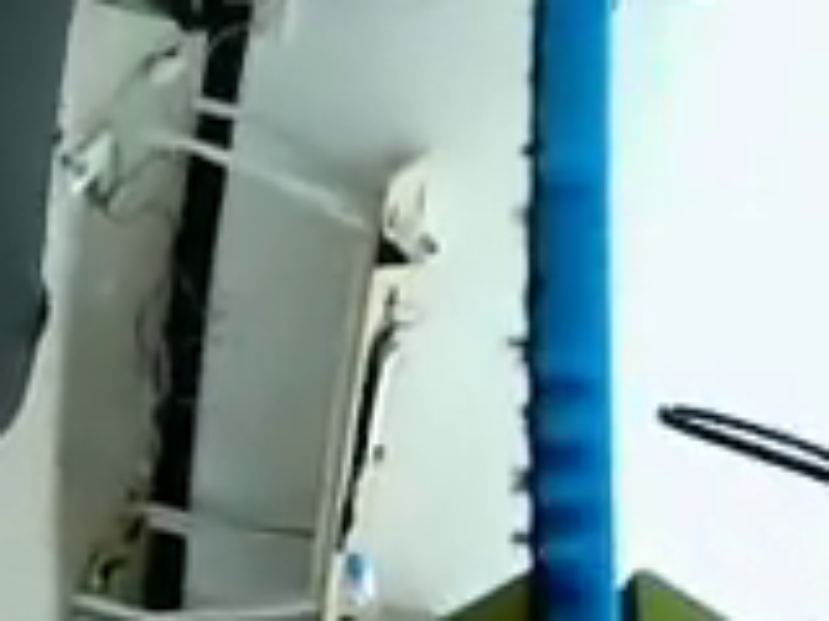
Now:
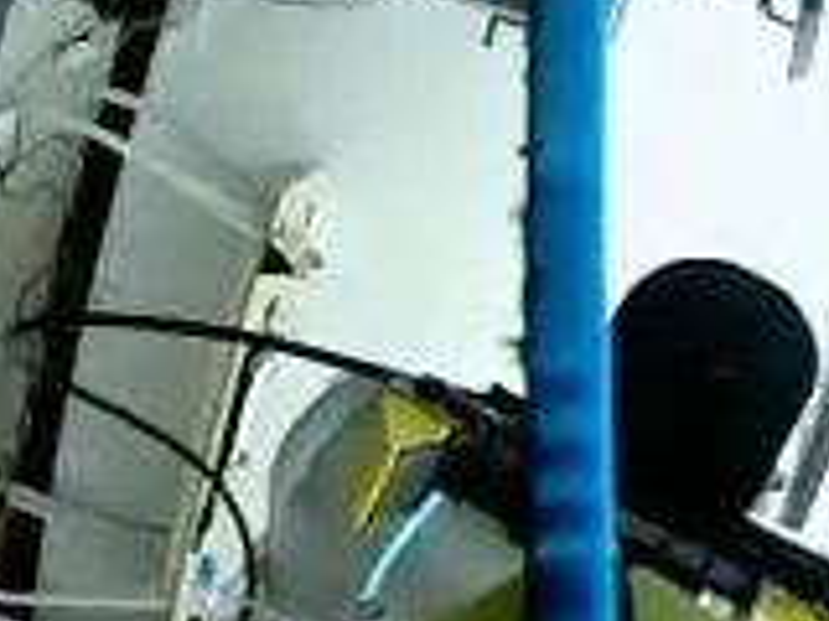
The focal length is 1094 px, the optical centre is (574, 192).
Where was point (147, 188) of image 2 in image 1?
[254, 195]
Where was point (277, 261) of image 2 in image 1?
[391, 252]
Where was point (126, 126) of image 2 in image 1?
[226, 135]
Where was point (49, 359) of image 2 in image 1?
[174, 376]
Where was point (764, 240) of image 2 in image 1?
out of view
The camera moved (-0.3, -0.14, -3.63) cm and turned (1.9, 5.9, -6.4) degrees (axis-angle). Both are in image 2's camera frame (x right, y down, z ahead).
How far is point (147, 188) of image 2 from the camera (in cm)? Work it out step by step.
Same point in image 1: (254, 195)
Lens distortion: too large to triangulate
Estimated depth ≈ 317.8 cm
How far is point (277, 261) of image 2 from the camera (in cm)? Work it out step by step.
Same point in image 1: (391, 252)
Lens distortion: too large to triangulate
Estimated depth ≈ 251.4 cm
